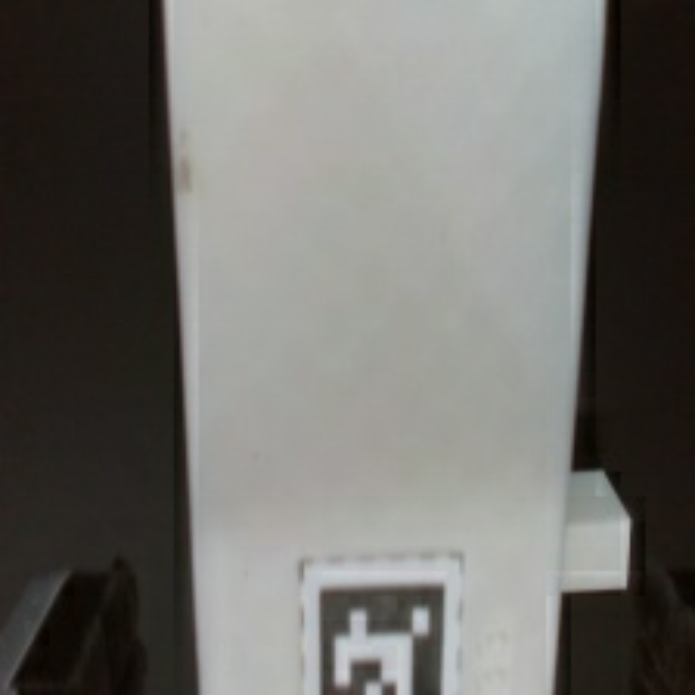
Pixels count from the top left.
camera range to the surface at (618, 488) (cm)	25
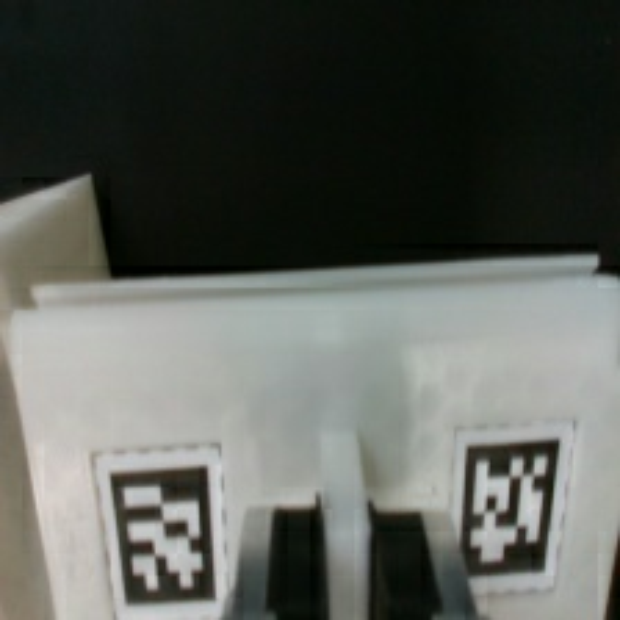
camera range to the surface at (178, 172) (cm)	14
